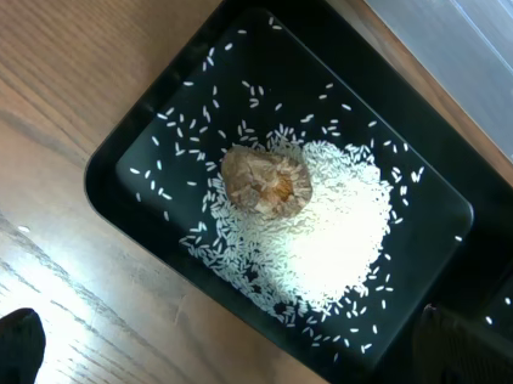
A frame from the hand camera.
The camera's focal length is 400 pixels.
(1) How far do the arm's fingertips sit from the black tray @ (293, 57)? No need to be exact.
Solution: 0.23 m
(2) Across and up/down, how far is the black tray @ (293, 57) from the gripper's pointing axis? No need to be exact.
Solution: right by 0.05 m and up by 0.03 m
